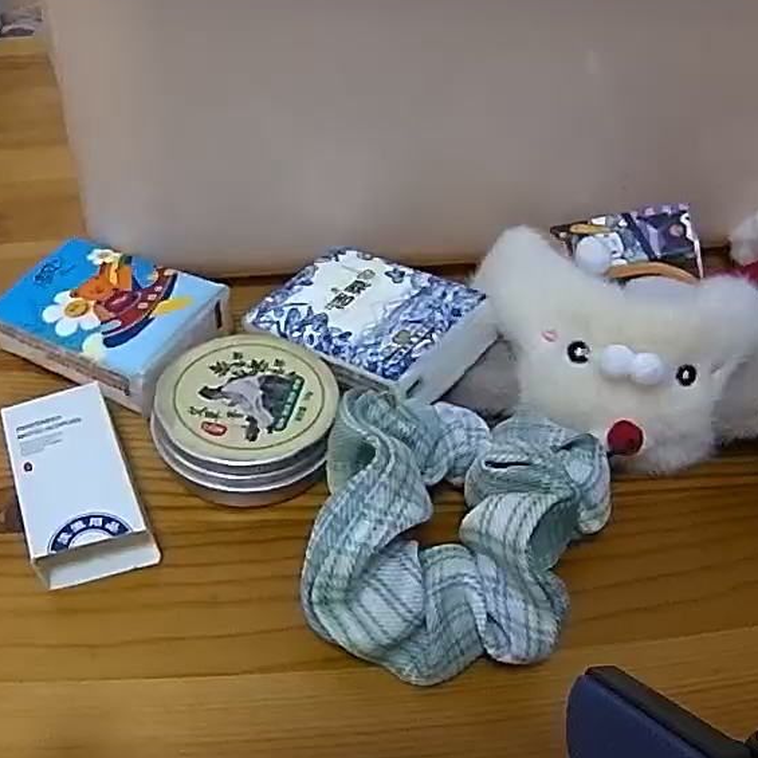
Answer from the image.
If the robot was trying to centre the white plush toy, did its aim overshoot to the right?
no
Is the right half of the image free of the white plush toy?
no
